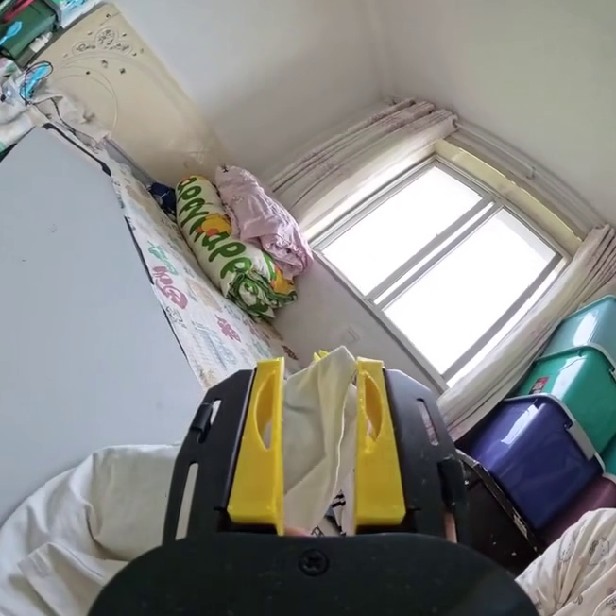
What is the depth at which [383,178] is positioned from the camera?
2635mm

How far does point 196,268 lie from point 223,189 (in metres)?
0.842

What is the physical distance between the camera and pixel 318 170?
262.4cm

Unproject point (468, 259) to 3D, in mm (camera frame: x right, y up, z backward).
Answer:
(1544, 526, -2315)

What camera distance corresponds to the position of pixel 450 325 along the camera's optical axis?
7.118ft

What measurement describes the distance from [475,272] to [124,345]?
106.12 inches

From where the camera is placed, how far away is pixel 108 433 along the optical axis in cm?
28.4

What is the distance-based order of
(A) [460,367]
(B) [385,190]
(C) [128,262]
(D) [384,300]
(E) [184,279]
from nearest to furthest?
1. (C) [128,262]
2. (E) [184,279]
3. (A) [460,367]
4. (D) [384,300]
5. (B) [385,190]

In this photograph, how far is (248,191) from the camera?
6.287 feet

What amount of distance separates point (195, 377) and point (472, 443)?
153.9 cm

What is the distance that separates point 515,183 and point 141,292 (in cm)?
332.9

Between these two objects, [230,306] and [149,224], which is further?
[230,306]

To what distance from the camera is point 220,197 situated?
2065 millimetres

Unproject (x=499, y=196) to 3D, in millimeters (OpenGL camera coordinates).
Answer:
(2112, 1363, -2433)

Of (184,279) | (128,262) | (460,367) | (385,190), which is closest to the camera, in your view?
(128,262)

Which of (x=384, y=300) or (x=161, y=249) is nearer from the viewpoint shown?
(x=161, y=249)

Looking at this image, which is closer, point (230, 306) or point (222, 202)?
point (230, 306)

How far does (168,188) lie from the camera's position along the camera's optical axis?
6.726 feet

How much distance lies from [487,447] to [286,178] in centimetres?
290.0

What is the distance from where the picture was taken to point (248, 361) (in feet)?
3.714

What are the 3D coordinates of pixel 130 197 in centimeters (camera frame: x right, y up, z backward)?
(-106.8, 71.0, -136.7)

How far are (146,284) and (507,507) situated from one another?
1.593 m

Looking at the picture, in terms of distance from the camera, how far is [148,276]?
32.31 inches
